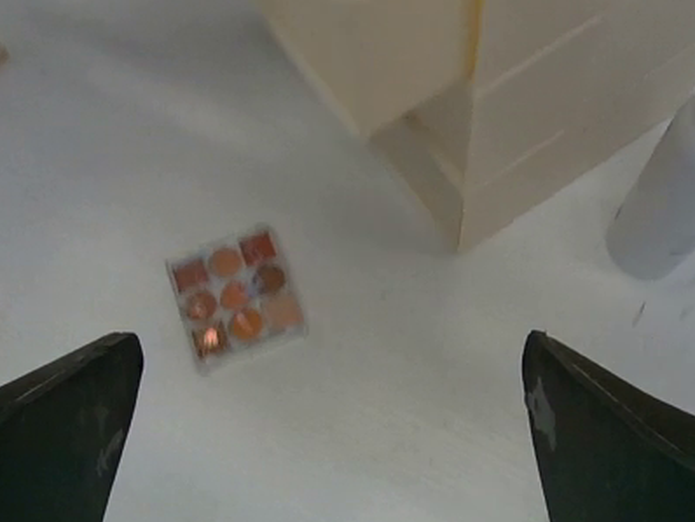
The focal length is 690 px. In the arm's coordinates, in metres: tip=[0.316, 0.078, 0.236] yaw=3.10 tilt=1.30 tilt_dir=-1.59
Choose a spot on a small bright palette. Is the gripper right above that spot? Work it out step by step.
Small bright palette: at (238, 299)
Where the gripper would land: (375, 479)
Offset right in the picture: about -0.079 m
Offset up in the picture: about 0.099 m
Picture right, in the arm's axes = (cos(yaw), sin(yaw)) = (cos(3.10), sin(3.10)) = (-0.999, 0.042)
Picture up, in the arm's axes = (-sin(yaw), cos(yaw)) = (-0.042, -0.999)
Move = offset right * picture right + offset up * picture up = -0.079 * (-0.999, 0.042) + 0.099 * (-0.042, -0.999) = (0.075, -0.102) m
Goal = tip + move = (0.316, 0.078) + (0.075, -0.102) = (0.391, -0.024) m
Length of the move = sqrt(0.075^2 + (-0.102)^2) = 0.127 m
Lined up (within 0.02 m)? 0.127 >= 0.02, so no
